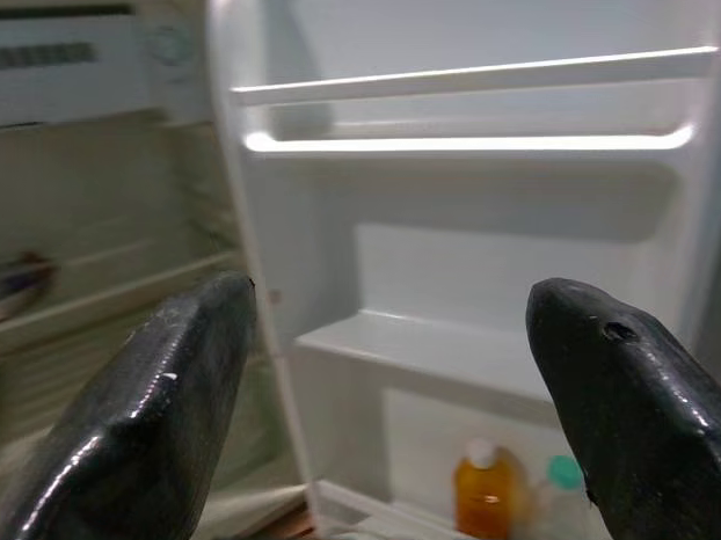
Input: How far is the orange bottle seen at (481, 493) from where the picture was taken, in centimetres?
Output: about 51.4 centimetres
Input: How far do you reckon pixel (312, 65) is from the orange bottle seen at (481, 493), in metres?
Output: about 0.476 metres
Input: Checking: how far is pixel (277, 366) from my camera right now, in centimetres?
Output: about 52.8 centimetres
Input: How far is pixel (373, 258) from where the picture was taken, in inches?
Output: about 19.7 inches
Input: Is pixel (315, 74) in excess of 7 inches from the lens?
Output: yes
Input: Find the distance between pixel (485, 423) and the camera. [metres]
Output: about 0.507 metres
